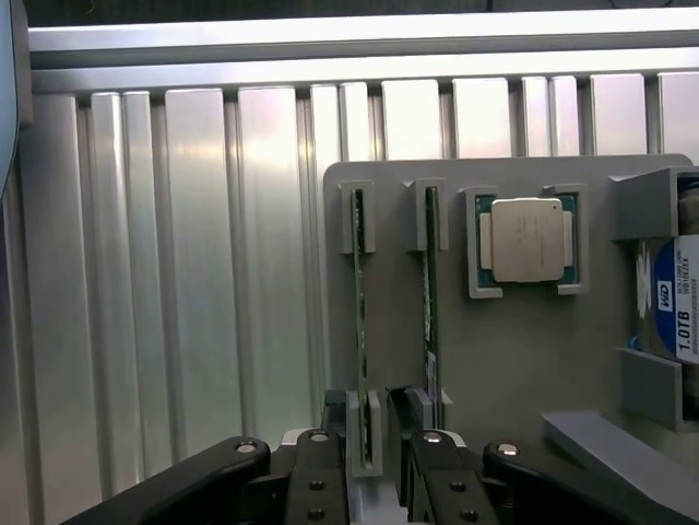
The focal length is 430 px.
(1) Tell me how wide the square silver processor is.
A) 0.038 metres
B) 0.020 metres
Solution: A
(2) How far away from the viewer does the square silver processor sit?
A) 0.328 metres
B) 0.220 metres
C) 0.148 metres
D) 0.489 metres
Solution: B
